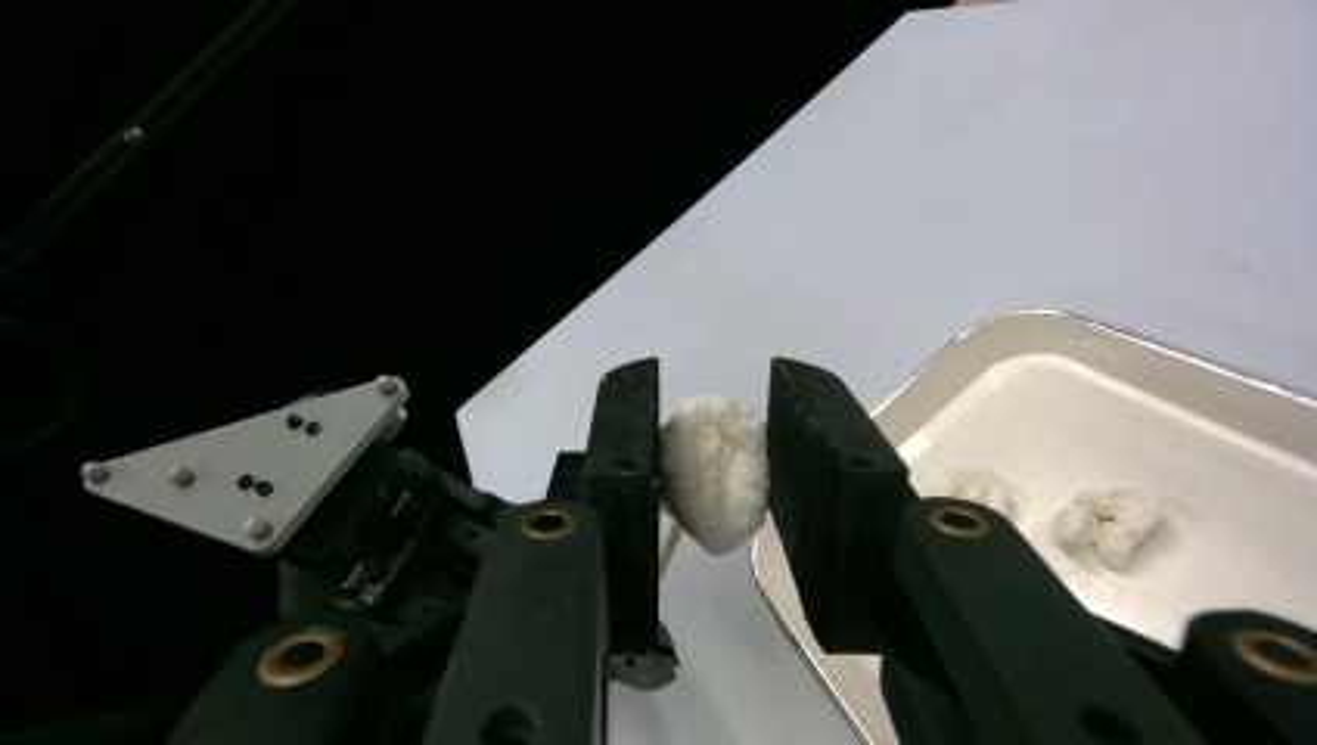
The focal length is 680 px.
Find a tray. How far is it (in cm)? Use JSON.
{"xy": [1054, 405], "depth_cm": 23.9}
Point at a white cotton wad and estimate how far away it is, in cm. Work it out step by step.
Pixel: (709, 436)
Edge pixels: (714, 395), (714, 554)
Span in pixels = 554 − 395 = 159 px
Actual span ≈ 2.2 cm
Depth = focal length × actual span / span in pixels = 680 × 2.2 / 159 = 9.4 cm
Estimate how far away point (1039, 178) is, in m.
0.327
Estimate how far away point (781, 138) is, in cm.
54.8
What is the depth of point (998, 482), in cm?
22.8
